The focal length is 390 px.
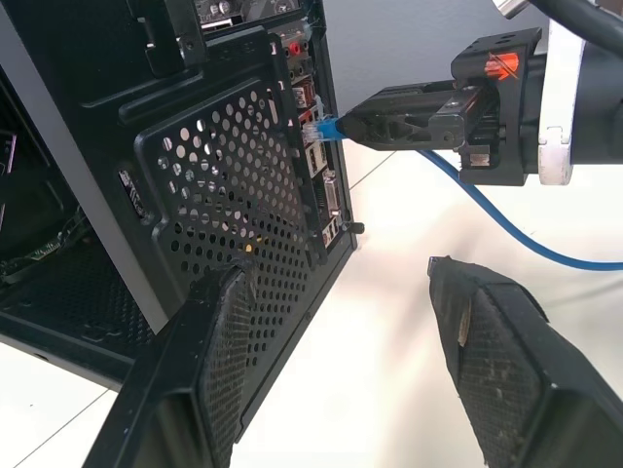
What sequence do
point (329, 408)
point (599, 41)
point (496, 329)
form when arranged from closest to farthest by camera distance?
point (496, 329), point (599, 41), point (329, 408)

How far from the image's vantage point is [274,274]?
23.0cm

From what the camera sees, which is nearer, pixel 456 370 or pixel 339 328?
pixel 456 370

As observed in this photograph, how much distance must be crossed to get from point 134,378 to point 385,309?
229 mm

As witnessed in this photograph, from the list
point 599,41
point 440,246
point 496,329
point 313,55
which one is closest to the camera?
point 496,329

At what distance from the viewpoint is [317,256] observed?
0.282 metres

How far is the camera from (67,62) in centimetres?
11.7

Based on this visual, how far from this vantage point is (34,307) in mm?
338

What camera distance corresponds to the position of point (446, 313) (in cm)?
9.1

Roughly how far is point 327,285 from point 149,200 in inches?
6.97

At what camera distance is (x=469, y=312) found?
7.7 centimetres

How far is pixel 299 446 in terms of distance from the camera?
0.657 ft

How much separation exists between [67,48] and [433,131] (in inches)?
4.87

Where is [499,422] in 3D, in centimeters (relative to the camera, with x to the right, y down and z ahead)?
(3.3, 3.3, 6.7)

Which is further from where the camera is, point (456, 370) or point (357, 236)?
point (357, 236)

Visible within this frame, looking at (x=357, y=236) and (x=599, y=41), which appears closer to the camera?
(x=599, y=41)

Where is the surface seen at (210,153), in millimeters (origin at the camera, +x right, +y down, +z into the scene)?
(-45, -37, 173)

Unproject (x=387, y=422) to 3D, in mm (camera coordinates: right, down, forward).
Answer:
(40, 98, 202)

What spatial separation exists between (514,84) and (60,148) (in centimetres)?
16.2

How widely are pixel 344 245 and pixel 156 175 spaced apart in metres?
0.200

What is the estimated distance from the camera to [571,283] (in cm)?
25.7

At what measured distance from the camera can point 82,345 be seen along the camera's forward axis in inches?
11.24

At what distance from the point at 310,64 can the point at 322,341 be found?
0.181 meters
